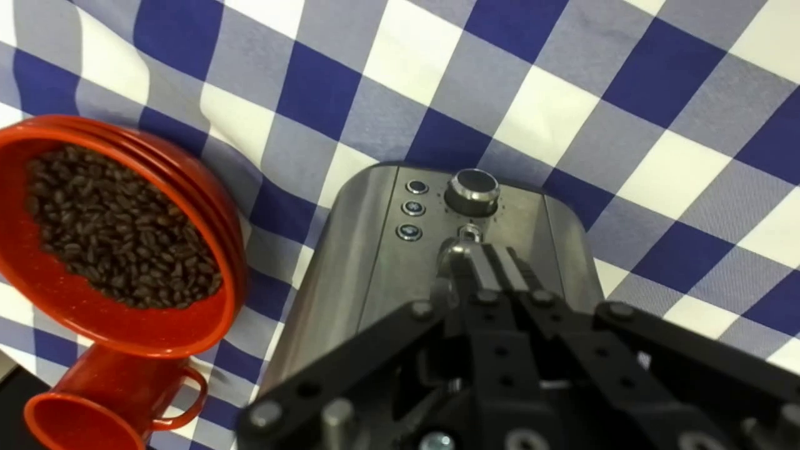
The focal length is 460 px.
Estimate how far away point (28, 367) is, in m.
0.448
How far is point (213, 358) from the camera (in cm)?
39.6
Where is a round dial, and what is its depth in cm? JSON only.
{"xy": [473, 191], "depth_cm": 21.1}
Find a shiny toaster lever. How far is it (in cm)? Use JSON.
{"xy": [450, 250], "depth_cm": 18.5}
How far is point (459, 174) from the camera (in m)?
0.221
